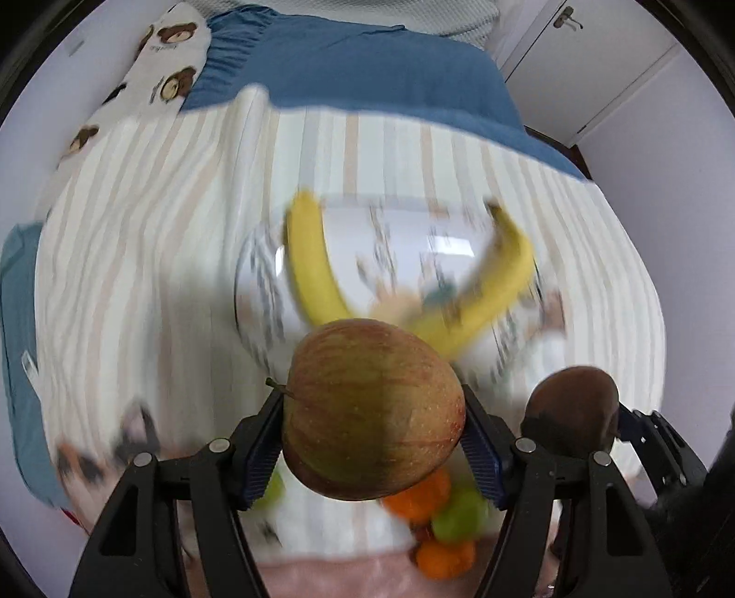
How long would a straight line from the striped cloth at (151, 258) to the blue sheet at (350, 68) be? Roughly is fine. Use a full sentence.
The segment joining the striped cloth at (151, 258) and the blue sheet at (350, 68) has a length of 912 mm.

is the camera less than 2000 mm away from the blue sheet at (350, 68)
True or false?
True.

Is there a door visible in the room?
Yes, there is a white door in the top right corner.

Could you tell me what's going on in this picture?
A black gripper is holding an apple above a bed with striped bedding, where two bananas rest on a white patterned tray and some orange and green fruits lie nearby.

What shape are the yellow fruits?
They are long and curved.

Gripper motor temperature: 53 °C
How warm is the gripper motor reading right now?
53 °C

